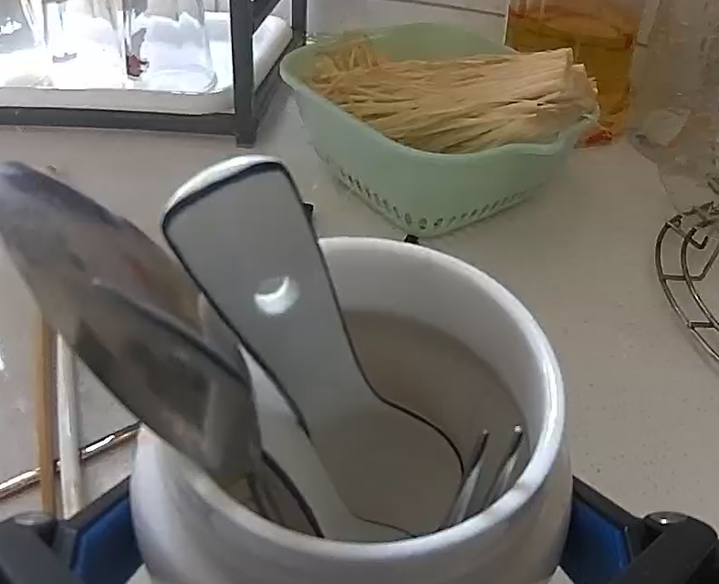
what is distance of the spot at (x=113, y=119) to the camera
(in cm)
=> 40.2 cm.
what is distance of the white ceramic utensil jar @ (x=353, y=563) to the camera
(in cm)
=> 8.0 cm.
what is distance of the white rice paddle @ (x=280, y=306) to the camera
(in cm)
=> 10.5 cm.
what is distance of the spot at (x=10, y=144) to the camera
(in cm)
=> 39.6 cm.
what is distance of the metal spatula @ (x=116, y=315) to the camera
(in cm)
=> 7.7 cm.
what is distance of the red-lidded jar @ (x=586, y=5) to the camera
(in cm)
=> 37.6 cm.
